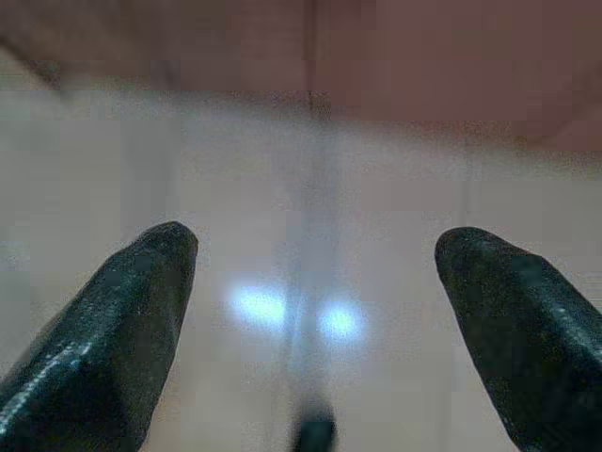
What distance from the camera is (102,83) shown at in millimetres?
783

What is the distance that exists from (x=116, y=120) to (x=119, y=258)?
0.803 meters

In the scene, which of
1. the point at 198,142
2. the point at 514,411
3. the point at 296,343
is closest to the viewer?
the point at 514,411

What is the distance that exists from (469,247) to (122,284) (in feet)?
0.247

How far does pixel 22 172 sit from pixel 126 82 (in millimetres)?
278

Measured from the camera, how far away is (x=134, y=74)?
2.471 ft

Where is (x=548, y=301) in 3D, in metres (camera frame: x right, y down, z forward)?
(0.043, 0.014, 0.064)

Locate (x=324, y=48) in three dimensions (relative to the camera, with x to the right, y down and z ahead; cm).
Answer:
(3.3, -24.2, 52.7)

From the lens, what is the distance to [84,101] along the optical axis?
2.546 ft

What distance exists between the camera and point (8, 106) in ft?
2.544

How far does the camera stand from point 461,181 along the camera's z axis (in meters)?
0.718

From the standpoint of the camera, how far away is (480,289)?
8.1 centimetres

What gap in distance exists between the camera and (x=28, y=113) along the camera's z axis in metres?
0.773

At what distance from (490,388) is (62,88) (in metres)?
0.941

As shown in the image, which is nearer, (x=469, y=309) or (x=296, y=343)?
(x=469, y=309)

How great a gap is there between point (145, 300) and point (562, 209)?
0.855 metres

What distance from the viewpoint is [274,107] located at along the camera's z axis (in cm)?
76.8

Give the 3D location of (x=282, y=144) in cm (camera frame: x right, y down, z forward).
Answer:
(-3.6, -15.0, 75.0)

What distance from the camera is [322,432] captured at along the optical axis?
2.012ft

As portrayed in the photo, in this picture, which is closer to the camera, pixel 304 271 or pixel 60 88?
pixel 304 271

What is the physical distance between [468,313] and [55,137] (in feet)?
2.914

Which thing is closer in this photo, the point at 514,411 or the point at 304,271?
the point at 514,411

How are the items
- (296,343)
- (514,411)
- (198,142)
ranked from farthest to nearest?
(198,142)
(296,343)
(514,411)
